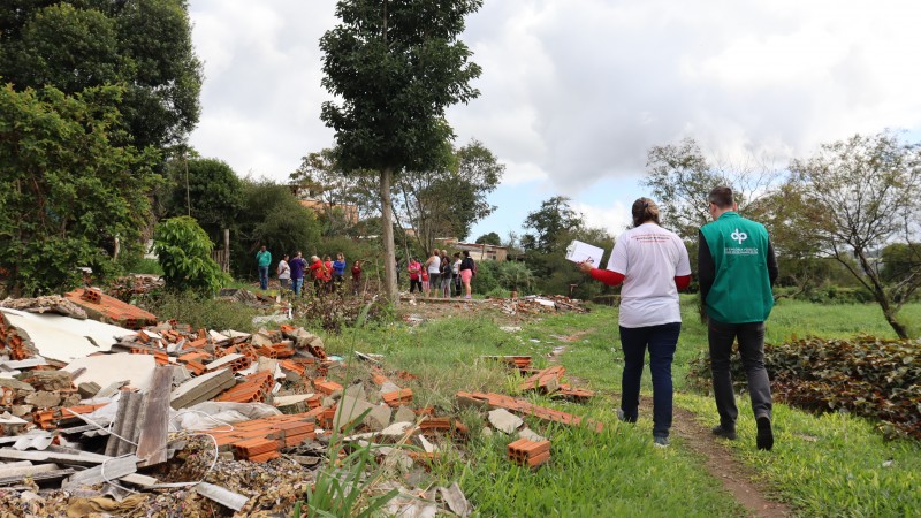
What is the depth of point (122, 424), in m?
3.018
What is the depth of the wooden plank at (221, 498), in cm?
243.2
